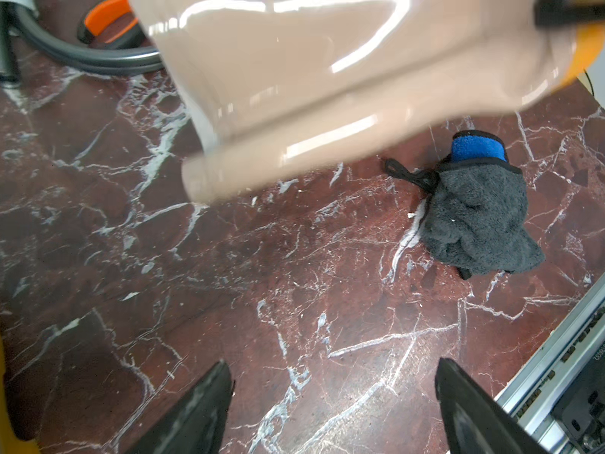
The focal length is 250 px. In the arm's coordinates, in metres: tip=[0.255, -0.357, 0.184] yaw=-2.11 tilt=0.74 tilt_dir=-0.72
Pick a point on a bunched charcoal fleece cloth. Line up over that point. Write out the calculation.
Bunched charcoal fleece cloth: pixel (478, 220)
Going straight down, the gripper lands at: (305, 324)
Offset right in the picture ≈ 0.153 m
Offset up in the picture ≈ 0.091 m
Picture right, in the arm's axes = (cos(yaw), sin(yaw)) = (cos(-2.11), sin(-2.11)) = (-0.513, -0.858)
Picture up, in the arm's axes = (-sin(yaw), cos(yaw)) = (0.858, -0.513)
Move = offset right · picture right + offset up · picture up = 0.153 · (-0.513, -0.858) + 0.091 · (0.858, -0.513) = (0.000, -0.178) m
New position = tip + move = (0.255, -0.357) + (0.000, -0.178) = (0.255, -0.535) m
Length of the move = √(0.000² + (-0.178)²) = 0.178 m
Already lined up (within 0.02 m)? 0.178 ≥ 0.02, so no
